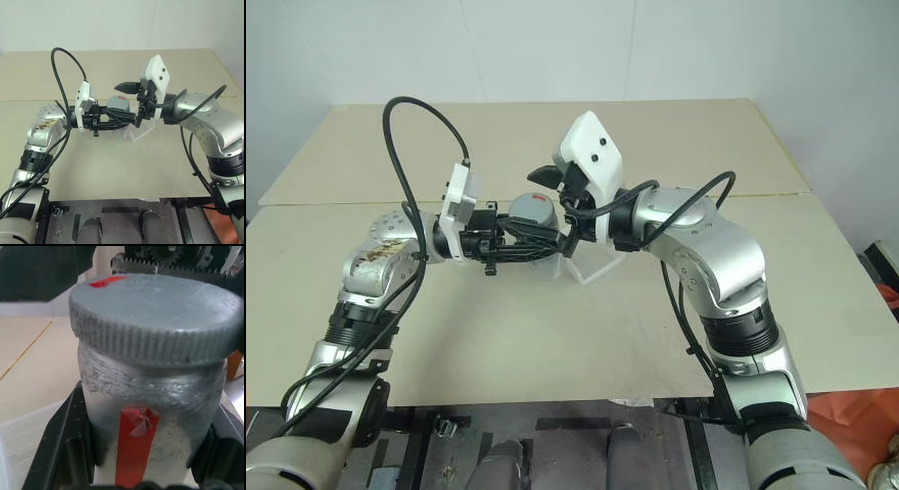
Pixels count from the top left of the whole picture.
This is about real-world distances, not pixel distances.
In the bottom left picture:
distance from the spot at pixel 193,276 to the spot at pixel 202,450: 2.6 in
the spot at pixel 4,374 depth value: 14.7 in
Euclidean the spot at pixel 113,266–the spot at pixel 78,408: 2.5 in
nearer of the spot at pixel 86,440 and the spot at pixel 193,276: the spot at pixel 86,440
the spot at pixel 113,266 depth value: 3.5 in
